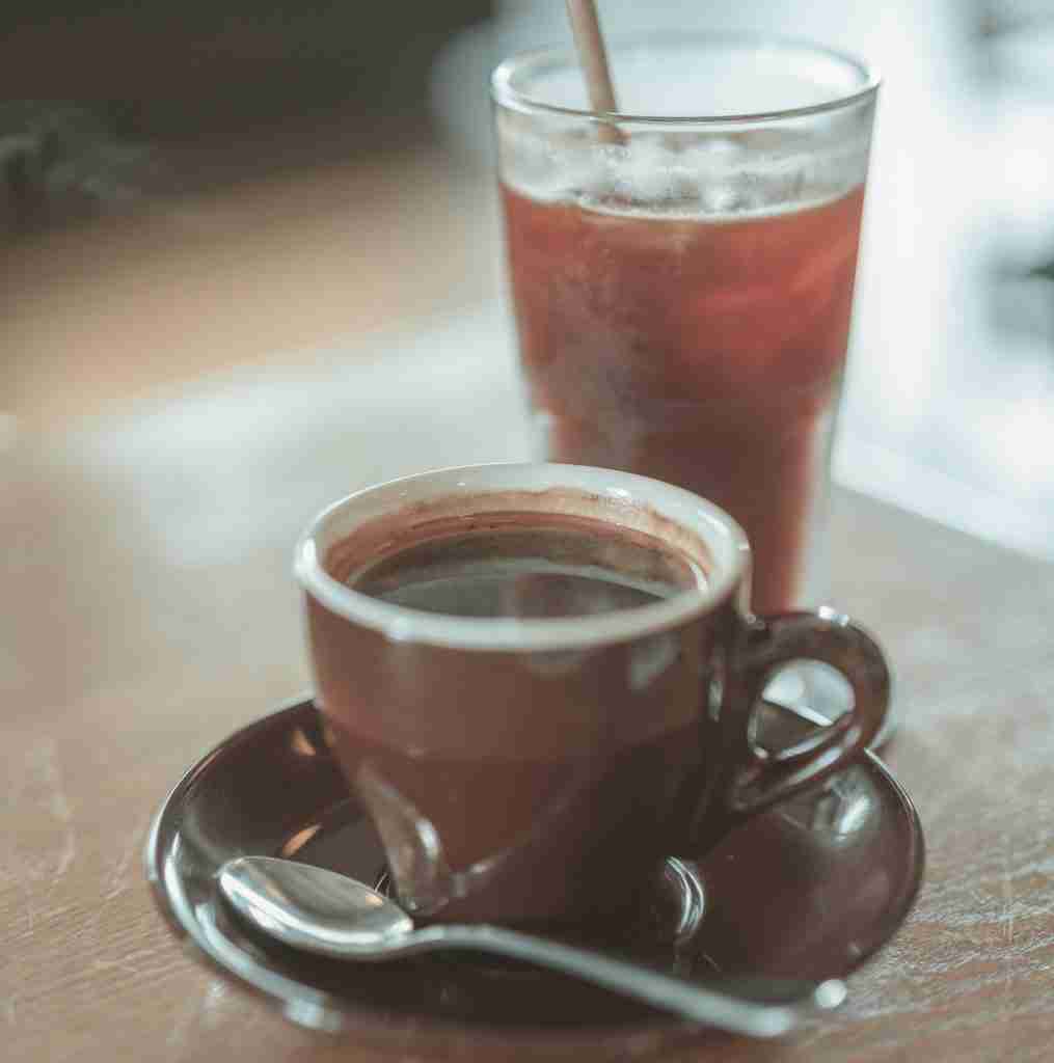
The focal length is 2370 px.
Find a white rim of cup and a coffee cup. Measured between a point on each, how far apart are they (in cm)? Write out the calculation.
White rim of cup: at (520, 628), depth ~ 40.3 cm
Coffee cup: at (555, 684), depth ~ 40.6 cm
Difference across the image ~ 1.1 cm
Depth difference = 40.6 - 40.3 = 0.3 cm
Straight-line distance = sqrt(difference across the image**2 + depth difference**2) = sqrt(1.1**2 + 0.3**2) = 1.1 cm
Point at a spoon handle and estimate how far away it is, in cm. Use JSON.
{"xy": [641, 981], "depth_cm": 38.6}
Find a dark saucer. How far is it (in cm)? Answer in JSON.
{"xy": [486, 1005], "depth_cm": 41.4}
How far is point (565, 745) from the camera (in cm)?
41.2
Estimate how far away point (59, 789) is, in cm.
52.1
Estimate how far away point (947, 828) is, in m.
0.506
